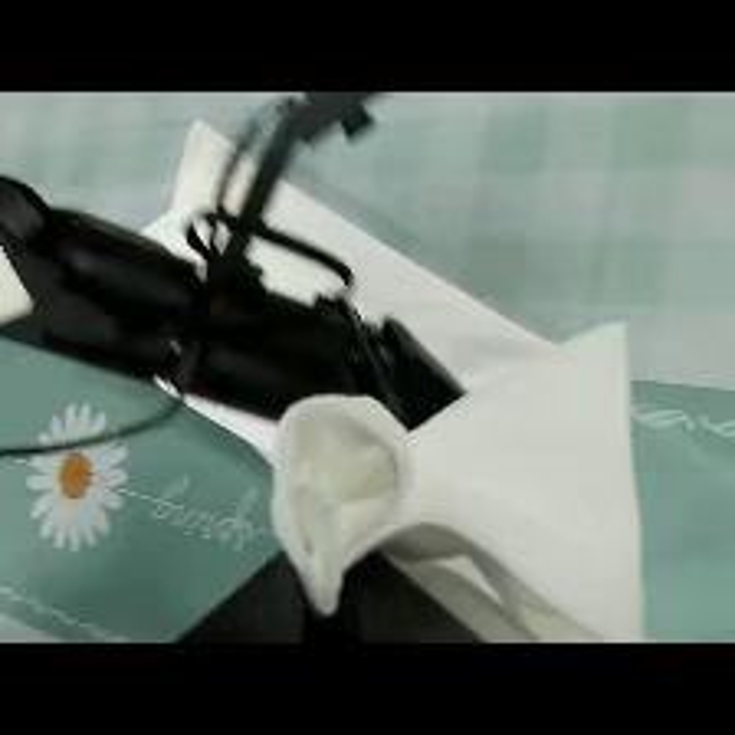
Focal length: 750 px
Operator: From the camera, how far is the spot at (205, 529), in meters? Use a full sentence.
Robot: The camera is separated from the spot at (205, 529) by 0.538 m.
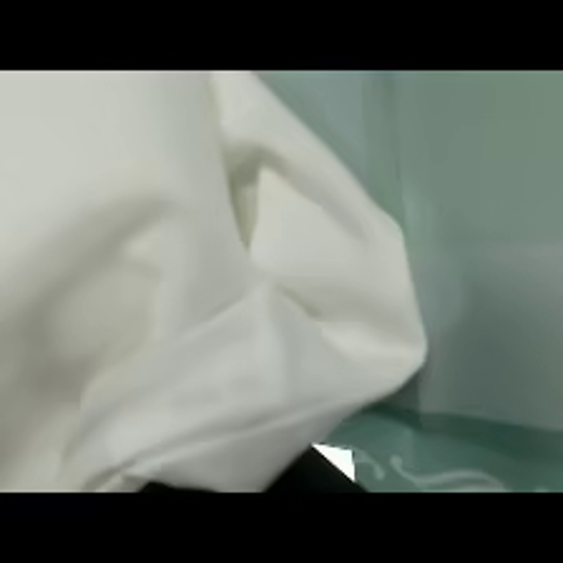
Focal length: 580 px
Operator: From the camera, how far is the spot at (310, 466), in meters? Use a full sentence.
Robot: The camera is separated from the spot at (310, 466) by 0.143 m.
